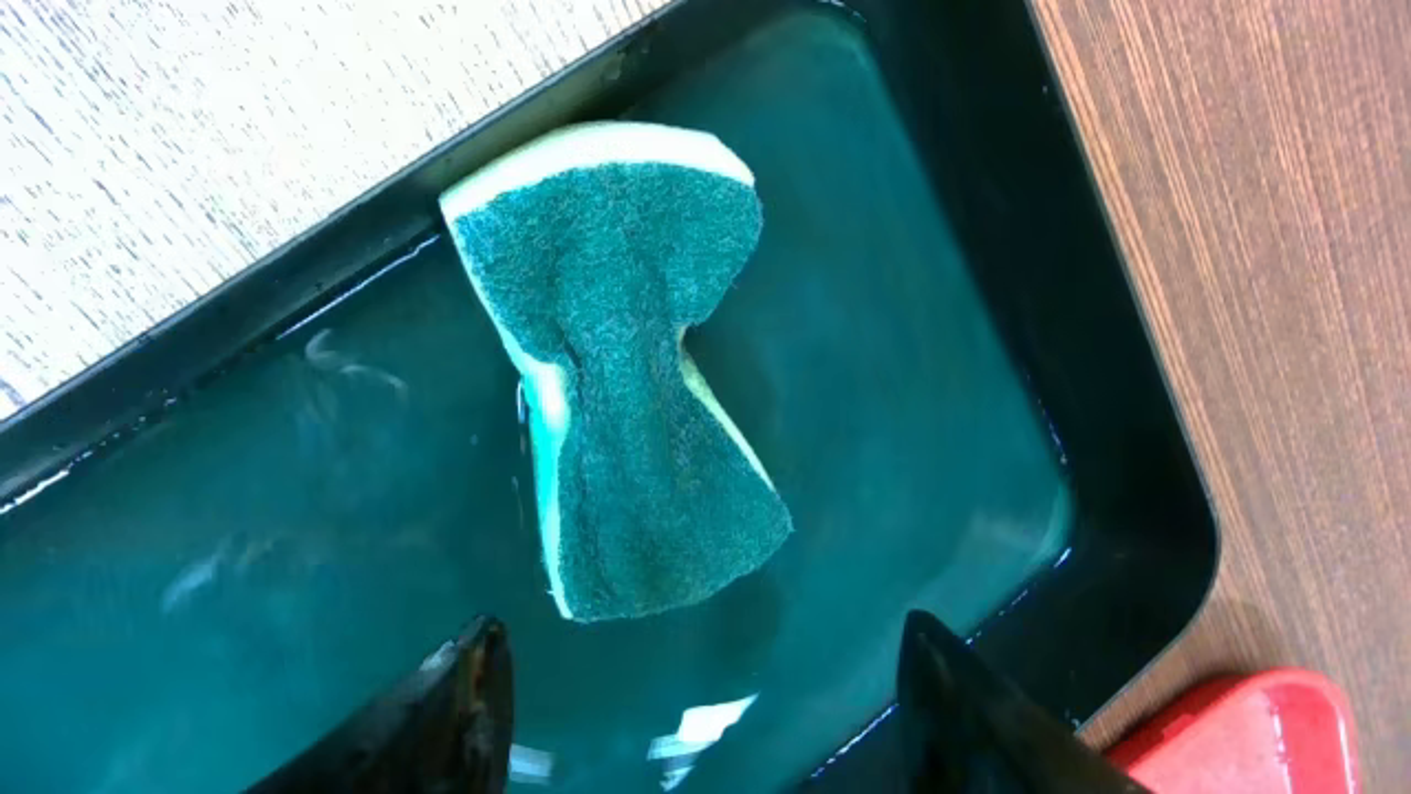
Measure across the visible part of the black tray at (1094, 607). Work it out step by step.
Real size: about 20.5 cm
Opposite edges: (46, 396), (1166, 393)
Size in the image = sqrt((1166 - 46)^2 + (396 - 393)^2) = 1120 px
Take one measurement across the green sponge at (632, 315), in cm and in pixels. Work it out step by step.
Real size: about 9.1 cm
Opposite edges: (578, 127), (711, 591)
Size in the image = sqrt((711 - 578)^2 + (591 - 127)^2) = 483 px
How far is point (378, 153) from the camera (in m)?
0.139
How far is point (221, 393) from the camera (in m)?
0.136
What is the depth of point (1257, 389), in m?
0.235
